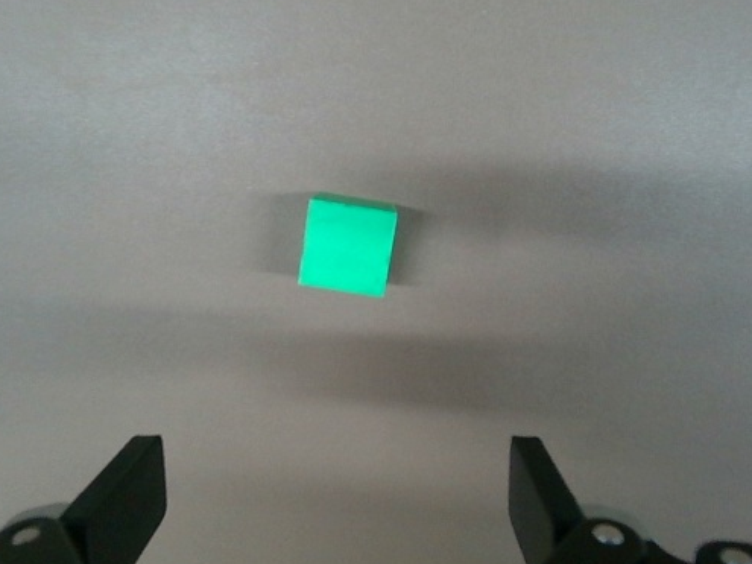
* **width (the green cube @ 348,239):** 1.3 in
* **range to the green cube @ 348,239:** 9.0 in
